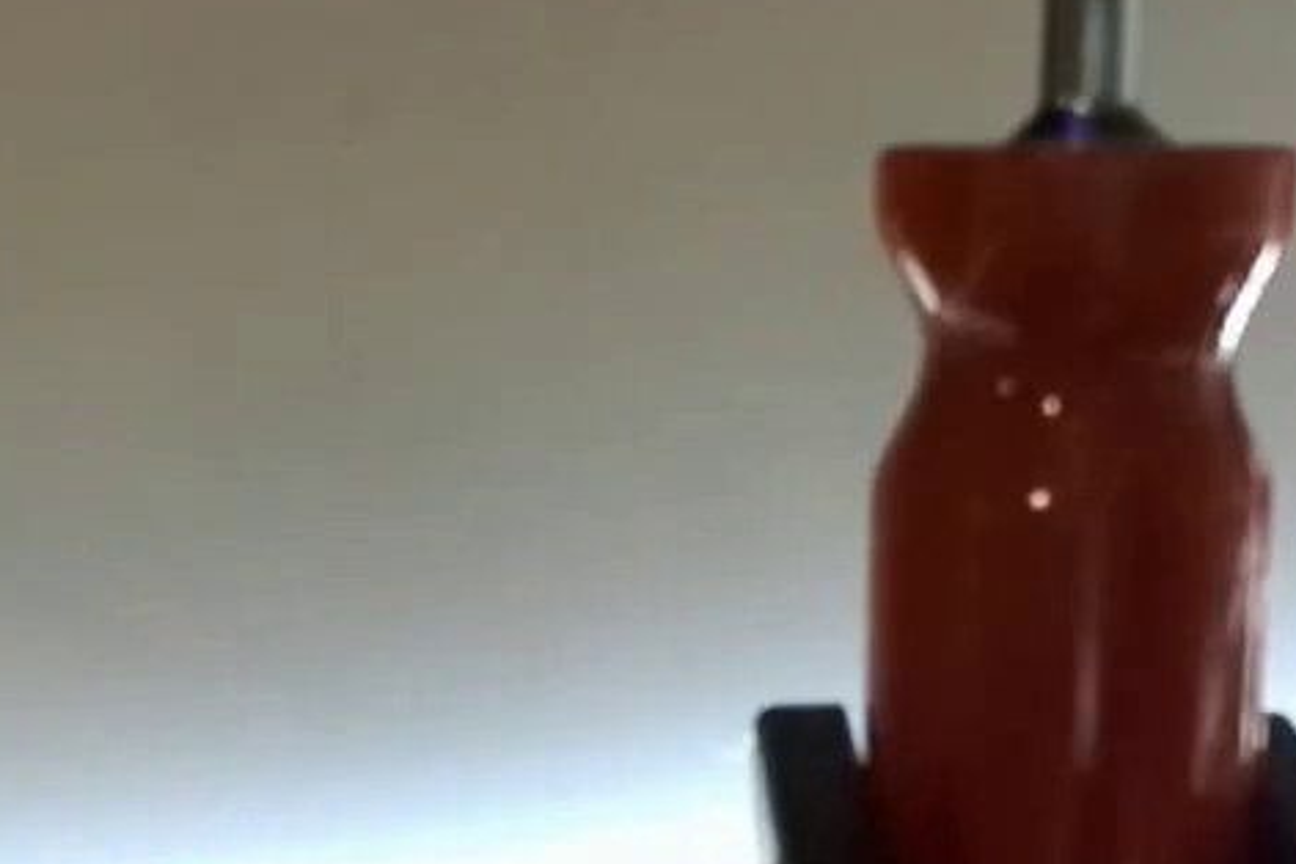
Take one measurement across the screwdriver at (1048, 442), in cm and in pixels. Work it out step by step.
Physical size ~ 2.5 cm
Endpoints: (896, 433), (1253, 455)
Apparent size = sqrt((1253 - 896)**2 + (455 - 433)**2) = 358 px
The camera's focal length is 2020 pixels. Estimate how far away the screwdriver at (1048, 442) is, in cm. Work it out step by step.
Distance = focal length * physical size / apparent size = 2020 * 2.5 / 358 = 14.1 cm
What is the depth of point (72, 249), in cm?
49.1
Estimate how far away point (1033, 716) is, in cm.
14.1
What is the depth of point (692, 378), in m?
0.48
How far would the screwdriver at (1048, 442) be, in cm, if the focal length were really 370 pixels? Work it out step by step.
Distance = focal length * physical size / apparent size = 370 * 2.5 / 358 = 2.6 cm
